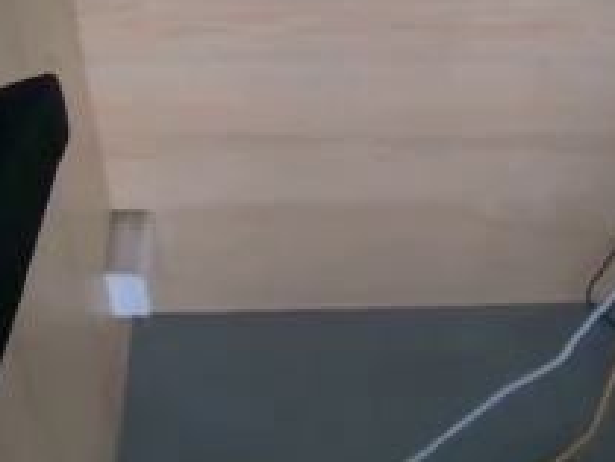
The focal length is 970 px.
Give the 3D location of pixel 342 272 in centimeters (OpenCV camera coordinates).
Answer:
(4.2, 5.0, 113.6)

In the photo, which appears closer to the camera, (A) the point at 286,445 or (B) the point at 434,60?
(B) the point at 434,60

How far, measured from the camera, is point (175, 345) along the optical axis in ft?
3.81

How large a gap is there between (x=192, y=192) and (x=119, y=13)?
246 millimetres

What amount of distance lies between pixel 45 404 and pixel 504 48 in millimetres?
494

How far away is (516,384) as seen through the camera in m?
1.15

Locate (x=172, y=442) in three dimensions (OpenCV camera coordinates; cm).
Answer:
(-14.9, 23.6, 110.2)

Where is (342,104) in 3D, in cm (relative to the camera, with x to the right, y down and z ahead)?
(3.4, -11.9, 91.3)

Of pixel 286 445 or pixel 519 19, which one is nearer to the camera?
pixel 519 19

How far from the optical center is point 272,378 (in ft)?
3.75

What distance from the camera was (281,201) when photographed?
3.356ft

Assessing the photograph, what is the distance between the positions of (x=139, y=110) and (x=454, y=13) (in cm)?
30.4

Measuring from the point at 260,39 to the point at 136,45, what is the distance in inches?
4.22

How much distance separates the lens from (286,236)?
1072mm

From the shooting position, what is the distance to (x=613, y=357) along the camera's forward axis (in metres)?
1.17

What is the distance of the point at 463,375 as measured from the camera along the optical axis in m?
1.15

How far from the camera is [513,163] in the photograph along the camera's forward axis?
99.4 cm

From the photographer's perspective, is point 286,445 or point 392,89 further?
point 286,445

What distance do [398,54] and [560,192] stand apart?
28.4 centimetres

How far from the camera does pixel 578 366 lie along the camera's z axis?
1.16 metres

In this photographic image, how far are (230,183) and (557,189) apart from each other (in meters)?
0.35
